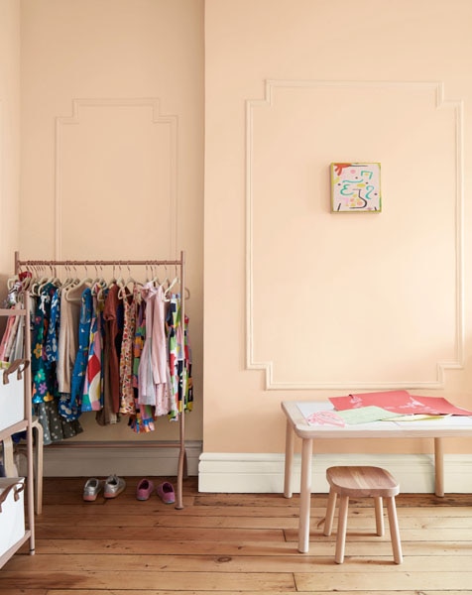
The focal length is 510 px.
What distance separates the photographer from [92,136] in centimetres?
337

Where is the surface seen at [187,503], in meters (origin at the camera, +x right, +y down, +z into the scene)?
(-0.28, 1.19, 2.93)

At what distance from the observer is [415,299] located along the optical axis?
317cm

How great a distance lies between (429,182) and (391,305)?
81 centimetres

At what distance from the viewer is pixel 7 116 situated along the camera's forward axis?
125 inches

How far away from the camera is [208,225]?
3.15 meters

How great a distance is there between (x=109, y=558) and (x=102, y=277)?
1738 millimetres

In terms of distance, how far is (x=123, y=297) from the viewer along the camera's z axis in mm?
2951

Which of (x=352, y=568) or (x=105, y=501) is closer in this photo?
(x=352, y=568)

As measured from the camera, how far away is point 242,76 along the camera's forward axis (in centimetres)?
316

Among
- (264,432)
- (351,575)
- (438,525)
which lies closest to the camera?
(351,575)

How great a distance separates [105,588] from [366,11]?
11.3 ft

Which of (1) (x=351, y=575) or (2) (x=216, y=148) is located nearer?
(1) (x=351, y=575)

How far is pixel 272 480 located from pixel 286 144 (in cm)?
208

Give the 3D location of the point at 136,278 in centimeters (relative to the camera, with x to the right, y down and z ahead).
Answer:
(-67, -13, 338)

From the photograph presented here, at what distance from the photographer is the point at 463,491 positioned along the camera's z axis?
10.1 feet

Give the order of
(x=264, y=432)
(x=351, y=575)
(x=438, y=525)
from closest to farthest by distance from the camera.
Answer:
(x=351, y=575) < (x=438, y=525) < (x=264, y=432)

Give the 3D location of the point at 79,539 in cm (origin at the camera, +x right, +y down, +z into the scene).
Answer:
(-76, 118, 247)

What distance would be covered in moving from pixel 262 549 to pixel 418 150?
2.48 m

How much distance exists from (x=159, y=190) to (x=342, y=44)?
4.87 ft

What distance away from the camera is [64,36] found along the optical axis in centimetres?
337

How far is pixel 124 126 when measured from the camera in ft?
11.1

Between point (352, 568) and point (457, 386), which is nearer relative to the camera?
point (352, 568)
